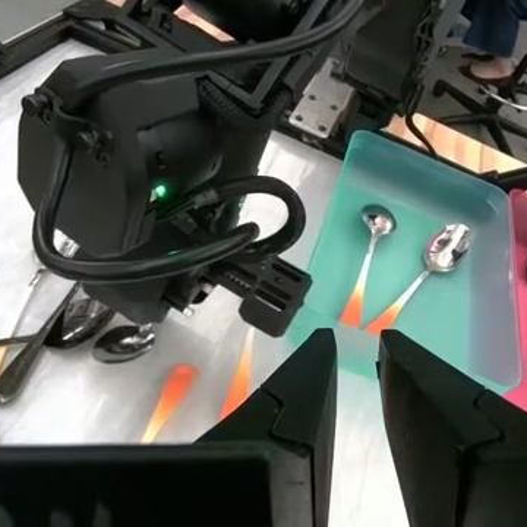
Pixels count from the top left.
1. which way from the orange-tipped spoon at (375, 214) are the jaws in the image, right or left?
Left.
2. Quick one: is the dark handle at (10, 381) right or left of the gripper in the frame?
Left.
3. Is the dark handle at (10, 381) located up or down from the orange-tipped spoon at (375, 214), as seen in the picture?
Down.
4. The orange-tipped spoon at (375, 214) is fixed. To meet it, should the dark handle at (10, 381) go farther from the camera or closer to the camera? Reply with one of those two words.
Farther.
